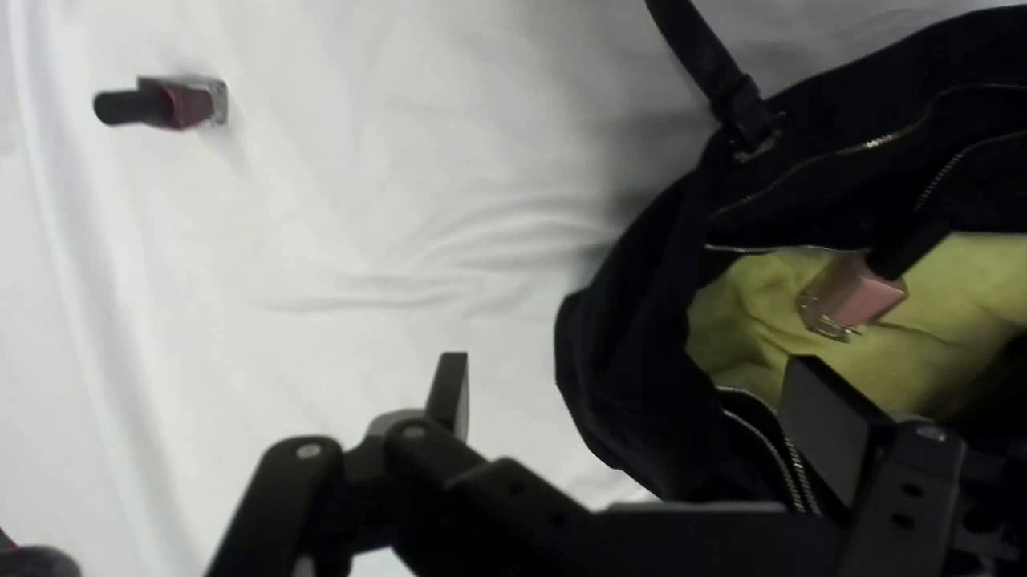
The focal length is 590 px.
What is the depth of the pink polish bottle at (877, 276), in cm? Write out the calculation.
Actual size: about 3.1 cm
Edge pixels: (861, 253), (898, 305)
Size in pixels = sqrt((898 - 861)^2 + (305 - 253)^2) = 64 px
Distance from the camera = focal length * actual size / size in pixels = 590 * 3.1 / 64 = 28.6 cm
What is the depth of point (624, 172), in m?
0.342
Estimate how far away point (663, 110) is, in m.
0.328
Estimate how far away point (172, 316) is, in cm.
43.5
